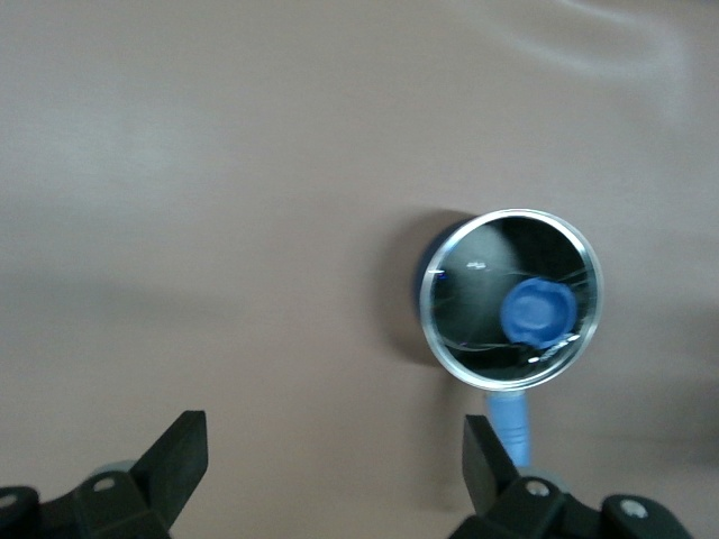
### depth of pixel x=663, y=247
Give it in inches.
19.8

### Check whether the distance from the camera to pixel x=85, y=158 is below 28 in. True or false?
true

### distance camera pixel x=154, y=61
Give it in inches.
16.9

### Estimate the distance from the camera to pixel x=602, y=101. Give it in inches.
18.7

### i need the depth for pixel x=42, y=83
Give it in inches.
16.6

